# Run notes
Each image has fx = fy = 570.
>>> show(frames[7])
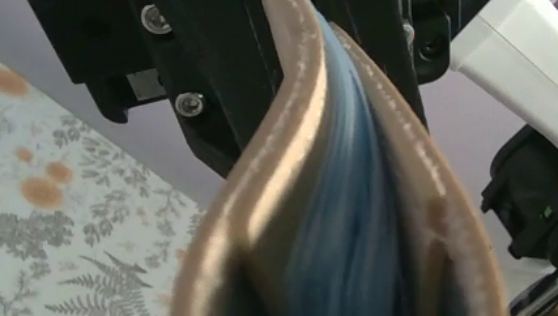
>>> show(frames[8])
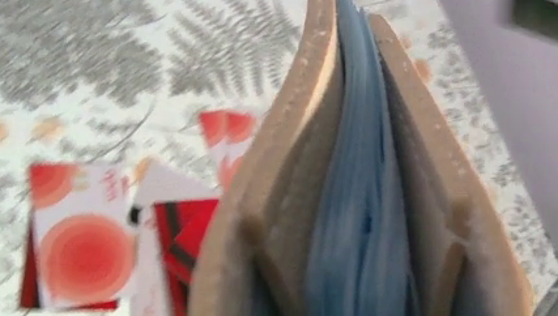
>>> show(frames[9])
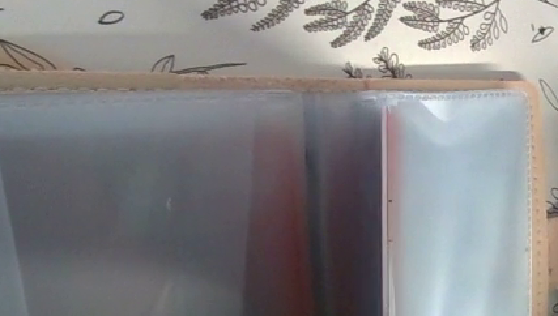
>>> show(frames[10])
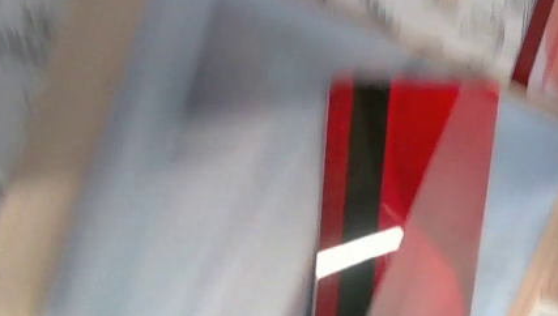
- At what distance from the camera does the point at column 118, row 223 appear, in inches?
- 6.0 in.
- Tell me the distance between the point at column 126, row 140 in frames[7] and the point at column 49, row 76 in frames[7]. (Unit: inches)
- 4.9 in.
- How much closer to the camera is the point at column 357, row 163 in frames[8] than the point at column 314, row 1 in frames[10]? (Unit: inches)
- 3.0 in.
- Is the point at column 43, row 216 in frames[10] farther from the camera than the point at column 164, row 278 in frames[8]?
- No.
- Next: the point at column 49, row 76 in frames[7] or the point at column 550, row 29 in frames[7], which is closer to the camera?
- The point at column 550, row 29 in frames[7].
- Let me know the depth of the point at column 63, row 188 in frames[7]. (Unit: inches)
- 25.9 in.
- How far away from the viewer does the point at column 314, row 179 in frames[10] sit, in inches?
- 6.3 in.
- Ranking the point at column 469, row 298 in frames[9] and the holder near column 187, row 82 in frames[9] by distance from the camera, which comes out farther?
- The point at column 469, row 298 in frames[9].
